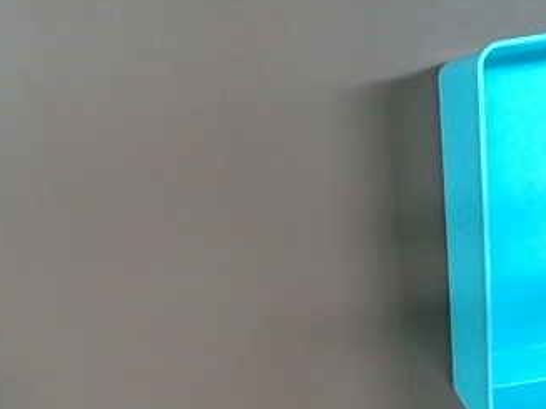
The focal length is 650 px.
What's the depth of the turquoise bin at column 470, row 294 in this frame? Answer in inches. Depth: 21.6 inches.
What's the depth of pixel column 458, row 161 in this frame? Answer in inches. Depth: 21.6 inches.
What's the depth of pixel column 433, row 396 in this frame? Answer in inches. Depth: 24.3 inches.
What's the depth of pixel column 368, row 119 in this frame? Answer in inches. Depth: 22.2 inches.
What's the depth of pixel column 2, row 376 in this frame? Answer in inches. Depth: 22.0 inches.
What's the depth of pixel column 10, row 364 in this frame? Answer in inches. Depth: 22.0 inches.
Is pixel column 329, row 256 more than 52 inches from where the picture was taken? No
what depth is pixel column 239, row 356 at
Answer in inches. It's about 23.0 inches away.
